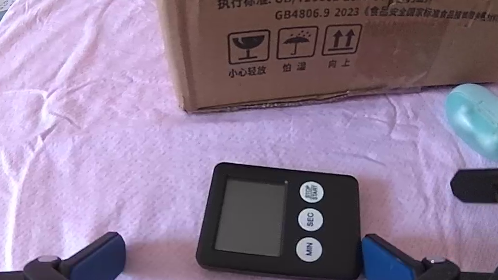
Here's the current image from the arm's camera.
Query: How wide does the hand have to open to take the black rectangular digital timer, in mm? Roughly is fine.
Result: 68 mm
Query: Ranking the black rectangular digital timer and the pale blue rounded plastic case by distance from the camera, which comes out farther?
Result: the pale blue rounded plastic case
